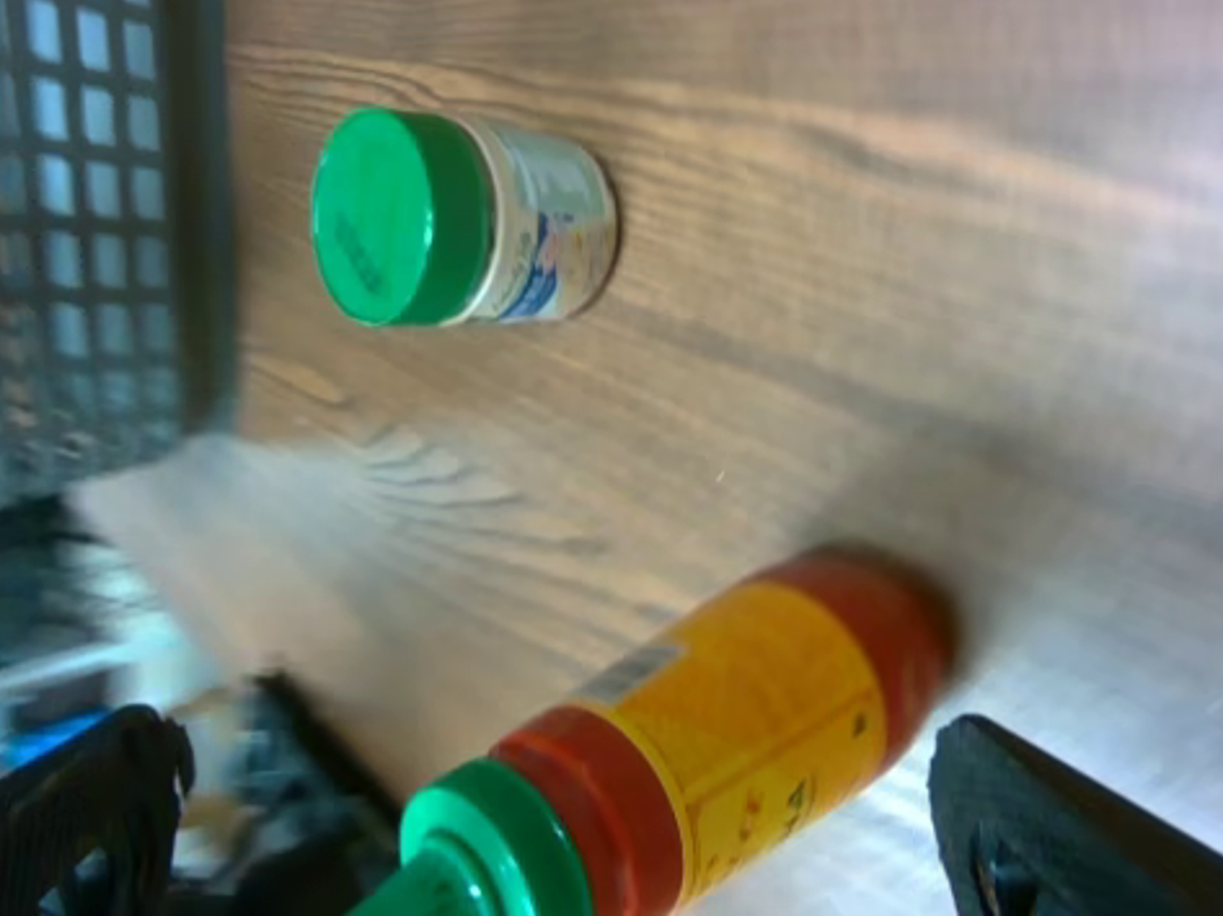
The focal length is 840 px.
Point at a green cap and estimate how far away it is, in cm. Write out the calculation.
Location: (402, 187)
Edge pixels: (402, 112), (402, 322)
Size in the image = 322 - 112 = 210 px
Physical size ≈ 6.0 cm
Depth = focal length * physical size / size in the image = 840 * 6.0 / 210 = 24.0 cm
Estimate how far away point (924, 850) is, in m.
0.25
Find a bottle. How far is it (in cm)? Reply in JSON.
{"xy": [756, 712], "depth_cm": 18.1}
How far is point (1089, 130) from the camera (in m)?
0.20
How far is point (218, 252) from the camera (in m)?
0.49
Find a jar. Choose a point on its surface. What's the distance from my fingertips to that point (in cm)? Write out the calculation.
Where the fingertips would meet: pixel (572, 755), depth ≈ 9.5 cm
Jar: pixel (464, 203), depth ≈ 24.3 cm
Forward = object depth - fingertip depth = 24.3 - 9.5 = 14.8 cm
Right of the fingertips ≈ -3.2 cm
Down from the fingertips ≈ -10.5 cm
Straight-line distance = sqrt(forward^2 + right^2 + down^2) = sqrt(14.8^2 + (-3.2)^2 + (-10.5)^2) = 18.4 cm
